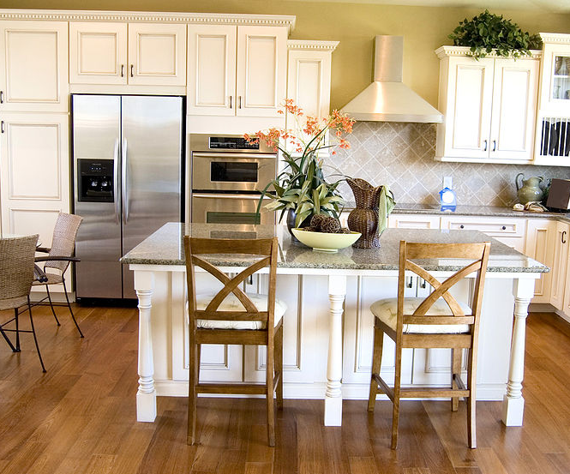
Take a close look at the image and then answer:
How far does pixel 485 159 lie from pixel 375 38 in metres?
1.42

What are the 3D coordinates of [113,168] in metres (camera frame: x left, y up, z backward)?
(1.39, 0.56, -5.42)

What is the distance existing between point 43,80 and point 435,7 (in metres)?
3.42

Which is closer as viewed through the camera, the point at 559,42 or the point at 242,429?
the point at 242,429

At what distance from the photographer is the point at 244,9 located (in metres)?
5.76

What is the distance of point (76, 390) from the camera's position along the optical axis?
3.70 meters

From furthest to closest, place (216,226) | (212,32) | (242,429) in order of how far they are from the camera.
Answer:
1. (212,32)
2. (216,226)
3. (242,429)

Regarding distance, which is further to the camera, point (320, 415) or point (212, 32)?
point (212, 32)

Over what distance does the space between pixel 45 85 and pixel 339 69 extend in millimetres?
2477

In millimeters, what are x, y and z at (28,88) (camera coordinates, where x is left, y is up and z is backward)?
(2083, 1206, -5440)

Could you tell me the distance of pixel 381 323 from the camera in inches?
127

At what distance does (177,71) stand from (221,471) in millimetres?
3503

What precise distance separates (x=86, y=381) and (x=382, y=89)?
133 inches

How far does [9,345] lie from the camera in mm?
4423

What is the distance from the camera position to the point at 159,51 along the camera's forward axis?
17.5 feet

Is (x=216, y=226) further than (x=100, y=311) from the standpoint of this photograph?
No

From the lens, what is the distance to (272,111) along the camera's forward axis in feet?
17.5

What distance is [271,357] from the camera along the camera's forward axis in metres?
2.94

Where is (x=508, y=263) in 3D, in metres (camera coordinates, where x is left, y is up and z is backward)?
(-1.09, -0.13, -3.16)

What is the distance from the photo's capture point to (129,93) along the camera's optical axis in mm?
5391

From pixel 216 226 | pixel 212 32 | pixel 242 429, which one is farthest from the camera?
pixel 212 32

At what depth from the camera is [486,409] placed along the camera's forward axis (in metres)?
3.49

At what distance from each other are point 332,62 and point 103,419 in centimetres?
379
